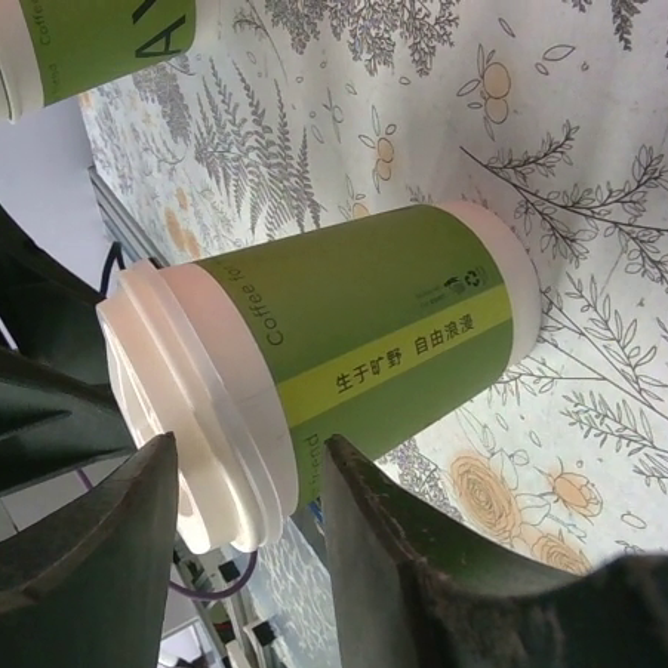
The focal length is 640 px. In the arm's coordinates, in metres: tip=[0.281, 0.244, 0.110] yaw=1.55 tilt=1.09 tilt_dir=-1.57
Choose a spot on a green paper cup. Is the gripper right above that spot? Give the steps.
Green paper cup: at (335, 332)
Going straight down, the gripper lands at: (248, 441)
Gap right in the picture ≈ -0.015 m (measured in the arm's xy plane; from this camera angle, the point appears right of the landing spot)
Gap up in the picture ≈ 0.006 m
Picture right, in the arm's axes = (cos(yaw), sin(yaw)) = (cos(1.55), sin(1.55)) = (0.021, 1.000)
Picture up, in the arm's axes = (-sin(yaw), cos(yaw)) = (-1.000, 0.021)
Move = gap right · picture right + gap up · picture up = -0.015 · (0.021, 1.000) + 0.006 · (-1.000, 0.021) = (-0.006, -0.015) m
Target = tip + move = (0.281, 0.244) + (-0.006, -0.015) = (0.275, 0.229) m
Distance to move = √((-0.006)² + (-0.015)²) = 0.016 m
Lined up (within 0.02 m)? 0.016 < 0.02, so yes
